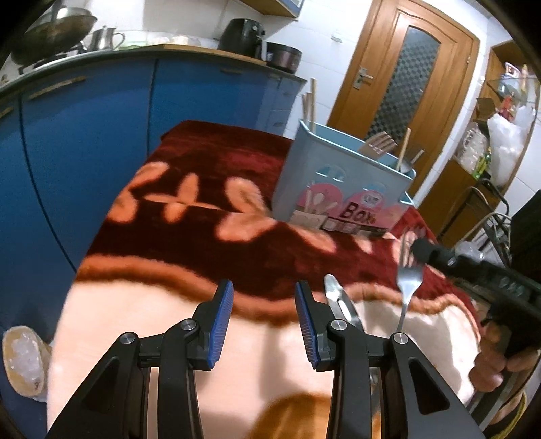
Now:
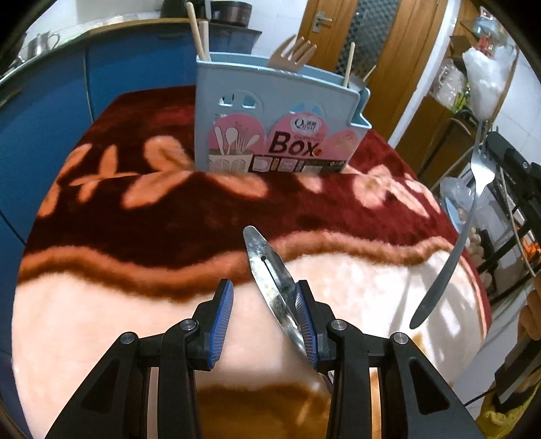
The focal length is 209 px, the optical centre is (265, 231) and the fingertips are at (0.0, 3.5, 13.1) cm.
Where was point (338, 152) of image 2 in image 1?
[385, 222]
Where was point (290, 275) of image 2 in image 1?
[358, 316]
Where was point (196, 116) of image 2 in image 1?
[291, 175]
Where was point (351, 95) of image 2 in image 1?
[406, 180]
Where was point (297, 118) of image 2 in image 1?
[367, 194]
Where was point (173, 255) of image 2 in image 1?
[269, 289]
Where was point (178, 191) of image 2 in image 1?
[267, 235]
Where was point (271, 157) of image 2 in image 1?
[339, 220]
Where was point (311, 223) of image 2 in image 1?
[367, 277]
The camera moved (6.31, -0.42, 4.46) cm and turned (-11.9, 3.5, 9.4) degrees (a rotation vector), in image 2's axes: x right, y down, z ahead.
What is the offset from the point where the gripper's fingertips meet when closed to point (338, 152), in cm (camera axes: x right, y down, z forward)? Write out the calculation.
Match in image 1: (385, 222)
Lens distortion: too large to triangulate
Depth by eye ≈ 21.6 cm
Right of the camera ≈ 8.2 cm
Down from the camera ≈ -8.9 cm
Offset = (right, down, depth) − fingertips = (8.2, -8.9, 21.6) − (0.0, 3.5, 13.1) = (8.2, -12.4, 8.5) cm
Would closing now pinch that exact spot? no
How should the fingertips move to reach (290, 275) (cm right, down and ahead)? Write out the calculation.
Match in image 1: (358, 316)
Lens distortion: too large to triangulate
Depth by eye ≈ 13.9 cm
Right of the camera = (x − centre x) × depth / focal length = (290 − 265) × 13.9 / 209 = 1.7 cm
Down from the camera = (y − centre y) × depth / focal length = (275 − 231) × 13.9 / 209 = 2.9 cm
Offset = (right, down, depth) − fingertips = (1.7, 2.9, 13.9) − (0.0, 3.5, 13.1) = (1.7, -0.6, 0.8) cm
Would closing now pinch that exact spot? maybe
